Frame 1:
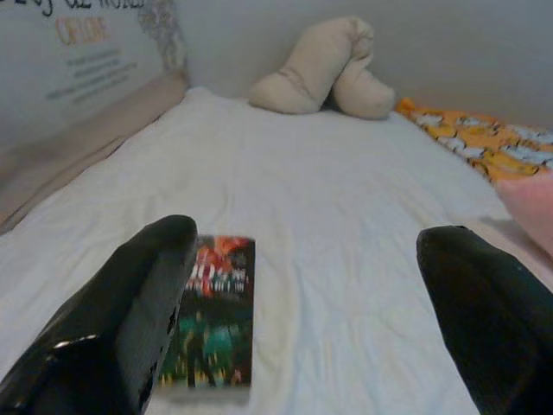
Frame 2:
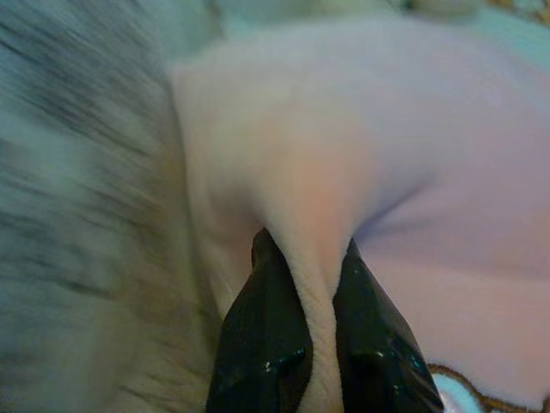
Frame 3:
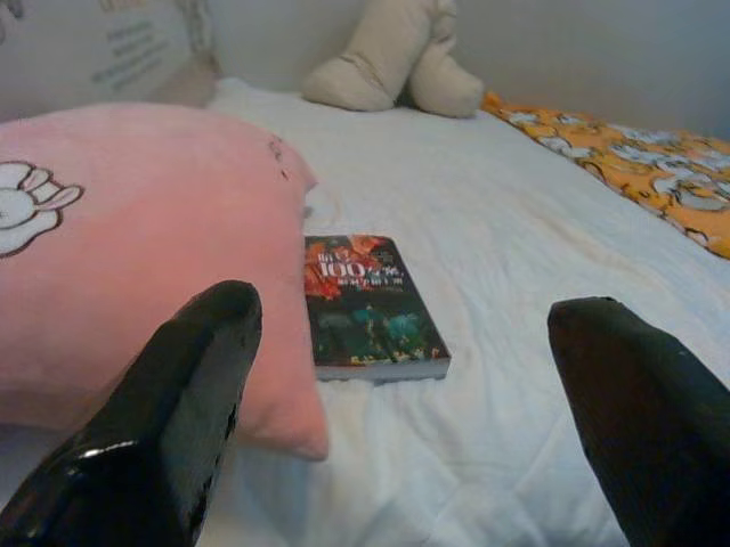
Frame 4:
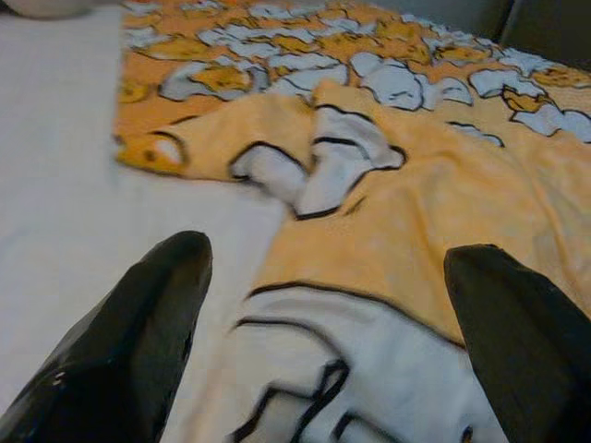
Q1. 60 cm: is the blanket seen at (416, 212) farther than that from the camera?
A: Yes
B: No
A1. B

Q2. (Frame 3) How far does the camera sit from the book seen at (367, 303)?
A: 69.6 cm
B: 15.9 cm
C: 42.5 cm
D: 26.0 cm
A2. C

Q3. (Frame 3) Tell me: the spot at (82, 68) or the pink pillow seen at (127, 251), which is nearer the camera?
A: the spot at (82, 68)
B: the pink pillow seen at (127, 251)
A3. B

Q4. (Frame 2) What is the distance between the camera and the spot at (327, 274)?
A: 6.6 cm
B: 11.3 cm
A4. A

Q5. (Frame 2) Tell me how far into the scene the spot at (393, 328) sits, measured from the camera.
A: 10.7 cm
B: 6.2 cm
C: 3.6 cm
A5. B

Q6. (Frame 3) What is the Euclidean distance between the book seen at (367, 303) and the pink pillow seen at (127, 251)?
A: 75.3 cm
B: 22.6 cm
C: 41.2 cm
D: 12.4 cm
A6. B

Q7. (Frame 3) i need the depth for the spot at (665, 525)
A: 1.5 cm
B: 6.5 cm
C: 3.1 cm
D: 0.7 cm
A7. B

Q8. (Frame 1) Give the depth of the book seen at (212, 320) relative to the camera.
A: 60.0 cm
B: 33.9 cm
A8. B

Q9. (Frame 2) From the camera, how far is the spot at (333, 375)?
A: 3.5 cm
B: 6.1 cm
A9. B

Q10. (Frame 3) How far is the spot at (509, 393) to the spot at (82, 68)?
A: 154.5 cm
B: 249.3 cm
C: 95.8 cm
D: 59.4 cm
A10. D

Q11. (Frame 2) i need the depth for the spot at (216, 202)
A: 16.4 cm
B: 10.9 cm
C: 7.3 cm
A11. B

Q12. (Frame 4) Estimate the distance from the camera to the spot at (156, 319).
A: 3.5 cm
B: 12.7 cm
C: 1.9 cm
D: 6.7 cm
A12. D

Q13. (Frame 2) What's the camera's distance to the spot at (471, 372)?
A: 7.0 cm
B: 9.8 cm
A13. B

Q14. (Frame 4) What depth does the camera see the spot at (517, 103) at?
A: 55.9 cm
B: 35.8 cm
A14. A

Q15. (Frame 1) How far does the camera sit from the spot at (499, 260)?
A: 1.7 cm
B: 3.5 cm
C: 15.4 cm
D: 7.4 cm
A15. D

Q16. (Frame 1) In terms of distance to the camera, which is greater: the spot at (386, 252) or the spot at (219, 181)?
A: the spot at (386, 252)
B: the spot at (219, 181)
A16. B

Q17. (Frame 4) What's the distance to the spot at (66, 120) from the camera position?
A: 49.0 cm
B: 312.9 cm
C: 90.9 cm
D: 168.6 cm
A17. A

